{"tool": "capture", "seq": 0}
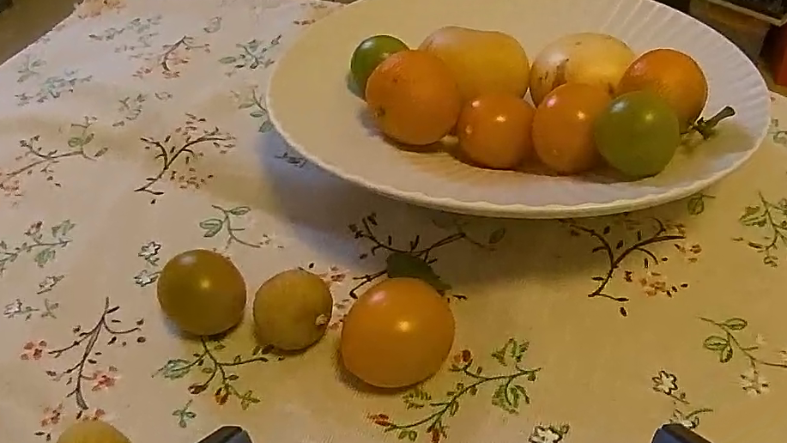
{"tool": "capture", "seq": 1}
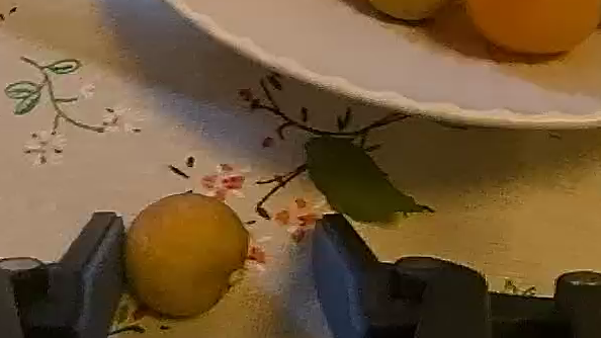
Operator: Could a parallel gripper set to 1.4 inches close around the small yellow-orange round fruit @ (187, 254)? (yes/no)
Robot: yes
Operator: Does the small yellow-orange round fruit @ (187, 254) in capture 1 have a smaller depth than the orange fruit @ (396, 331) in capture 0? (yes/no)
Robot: yes
